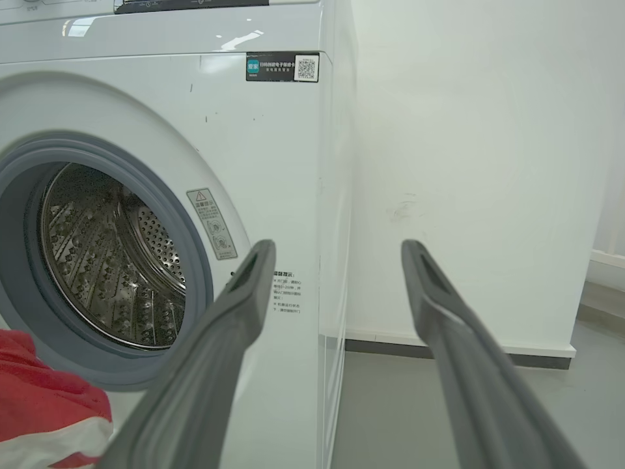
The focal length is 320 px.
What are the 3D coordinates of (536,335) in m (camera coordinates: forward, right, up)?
(0.920, 0.676, -0.307)

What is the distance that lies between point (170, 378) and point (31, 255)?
601 millimetres

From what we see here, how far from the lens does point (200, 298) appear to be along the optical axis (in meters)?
0.389

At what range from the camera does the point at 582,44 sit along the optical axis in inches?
27.99

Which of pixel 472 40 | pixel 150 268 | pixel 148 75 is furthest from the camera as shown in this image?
pixel 472 40

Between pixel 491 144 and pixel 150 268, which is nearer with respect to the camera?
pixel 150 268

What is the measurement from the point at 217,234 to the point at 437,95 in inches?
28.68

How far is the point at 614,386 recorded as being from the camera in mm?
847

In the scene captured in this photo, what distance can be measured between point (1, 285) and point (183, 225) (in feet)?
1.018

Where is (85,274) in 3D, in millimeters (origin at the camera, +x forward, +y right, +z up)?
(595, -408, -72)

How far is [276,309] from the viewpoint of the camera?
0.353 metres

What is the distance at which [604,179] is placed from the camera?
0.772 metres

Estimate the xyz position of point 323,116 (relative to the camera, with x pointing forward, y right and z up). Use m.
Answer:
(0.296, 0.011, 0.109)

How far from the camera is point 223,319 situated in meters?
0.081

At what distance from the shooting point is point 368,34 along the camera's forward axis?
0.822 m

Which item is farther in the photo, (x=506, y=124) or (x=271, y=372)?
(x=506, y=124)

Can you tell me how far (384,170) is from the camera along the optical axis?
0.904 metres

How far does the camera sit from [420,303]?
8.9cm

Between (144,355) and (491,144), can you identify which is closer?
(144,355)

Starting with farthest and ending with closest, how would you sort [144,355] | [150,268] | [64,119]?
[150,268] > [144,355] > [64,119]

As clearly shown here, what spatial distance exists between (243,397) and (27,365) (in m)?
0.216

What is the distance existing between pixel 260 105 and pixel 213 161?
72mm

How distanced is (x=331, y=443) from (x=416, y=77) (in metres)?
0.896
